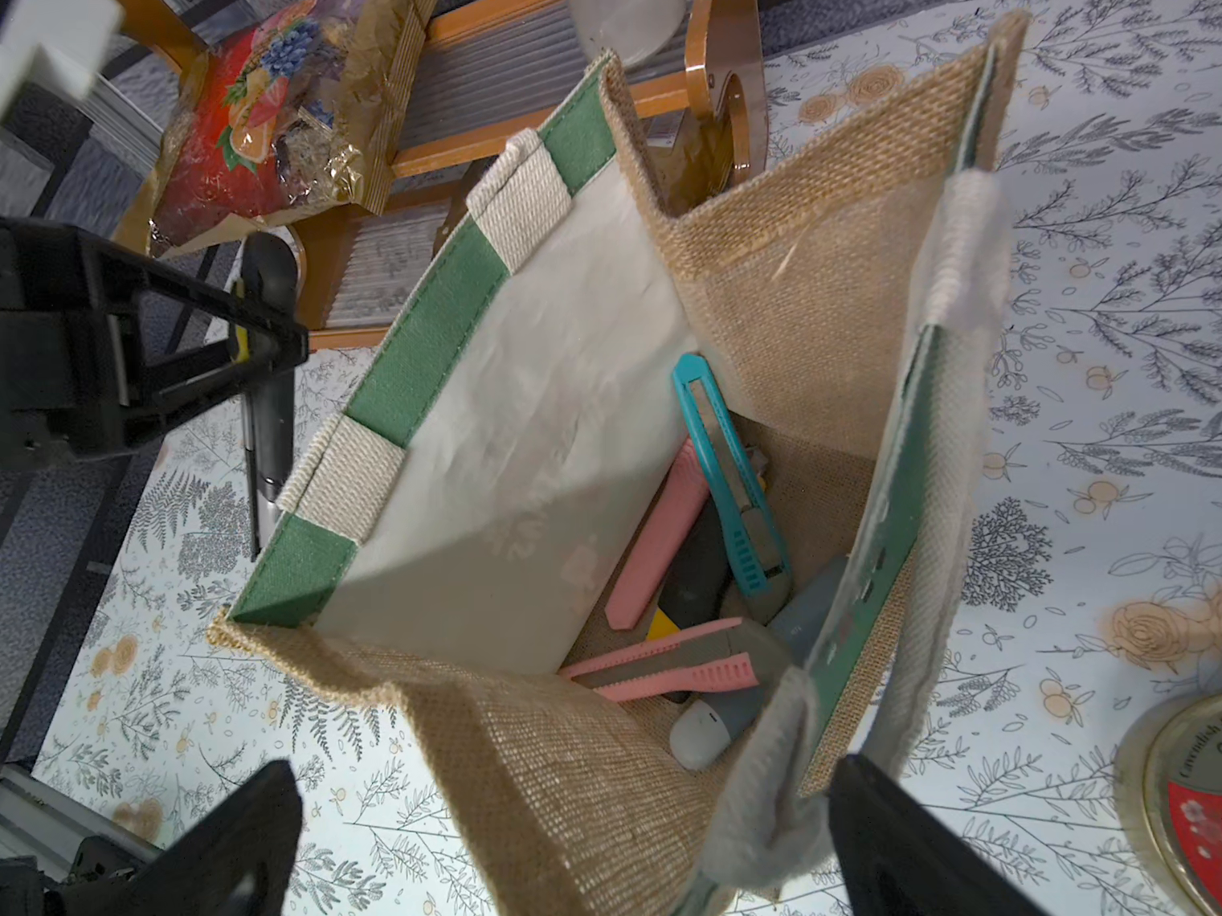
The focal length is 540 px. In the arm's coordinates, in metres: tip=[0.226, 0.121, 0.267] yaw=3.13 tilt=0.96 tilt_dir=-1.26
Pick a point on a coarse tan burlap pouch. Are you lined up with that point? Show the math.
Coarse tan burlap pouch: pixel (575, 803)
Going straight down, the gripper lands at: (751, 758)
Offset right in the picture ≈ -0.026 m
Offset up in the picture ≈ -0.008 m
Picture right, in the arm's axes = (cos(yaw), sin(yaw)) = (cos(3.13), sin(3.13)) = (-1.000, 0.012)
Picture up, in the arm's axes = (-sin(yaw), cos(yaw)) = (-0.012, -1.000)
Move = offset right × picture right + offset up × picture up = -0.026 × (-1.000, 0.012) + (-0.008) × (-0.012, -1.000) = (0.026, 0.008) m
Goal = tip + move = (0.226, 0.121) + (0.026, 0.008) = (0.252, 0.129) m
Length of the move = √(0.026² + 0.008²) = 0.027 m
Lined up (within 0.02 m)? 0.027 ≥ 0.02, so no
